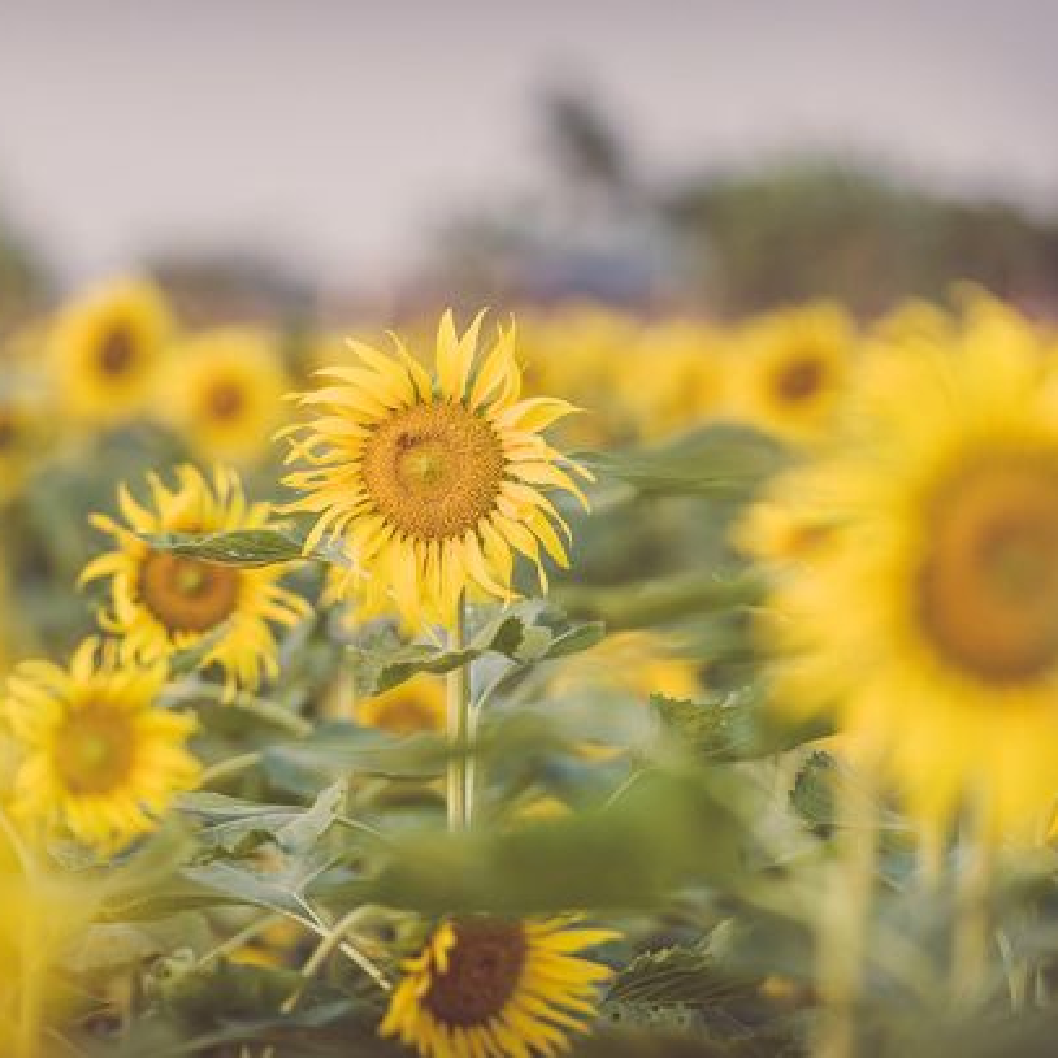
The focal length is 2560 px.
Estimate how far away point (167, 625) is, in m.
1.77
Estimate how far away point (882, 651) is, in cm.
113.0
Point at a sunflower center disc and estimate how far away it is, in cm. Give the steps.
Position in the image: (1007, 570)
Endpoints: (994, 682), (1022, 464)
Size in the image = √((1022 − 994)² + (682 − 464)²) = 220 px
True size ≈ 9.8 cm
Depth = focal length × true size / size in the image = 2560 × 9.8 / 220 = 114.0 cm
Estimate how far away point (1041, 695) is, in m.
1.13
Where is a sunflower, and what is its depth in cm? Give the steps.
Position in the image: (432, 477)
Endpoints: (443, 318), (443, 625)
Size in the image = 625 − 318 = 307 px
True size ≈ 18.6 cm
Depth = focal length × true size / size in the image = 2560 × 18.6 / 307 = 155.1 cm
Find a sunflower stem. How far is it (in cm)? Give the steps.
Position in the image: (458, 734)
Endpoints: (458, 606), (458, 830)
Size in the image = 830 − 606 = 224 px
True size ≈ 12.7 cm
Depth = focal length × true size / size in the image = 2560 × 12.7 / 224 = 145.1 cm
